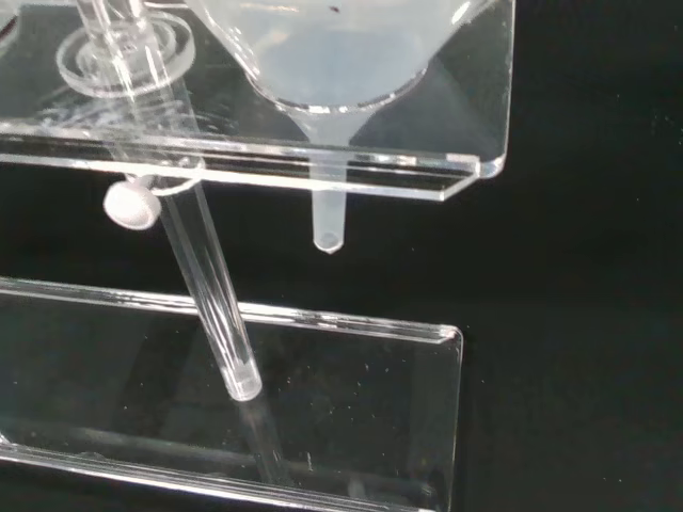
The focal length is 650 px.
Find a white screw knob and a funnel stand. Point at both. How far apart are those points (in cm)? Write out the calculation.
White screw knob: pixel (132, 203), depth ≈ 17.7 cm
Funnel stand: pixel (404, 406), depth ≈ 30.0 cm
Difference across the image ≈ 11.9 cm
Depth difference = 30.0 - 17.7 = 12.3 cm
Distance = √(difference across the image² + depth difference²) = √(11.9² + 12.3²) = 17.1 cm
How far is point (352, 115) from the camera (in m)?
0.145
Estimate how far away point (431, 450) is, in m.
0.286
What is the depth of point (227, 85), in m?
0.158
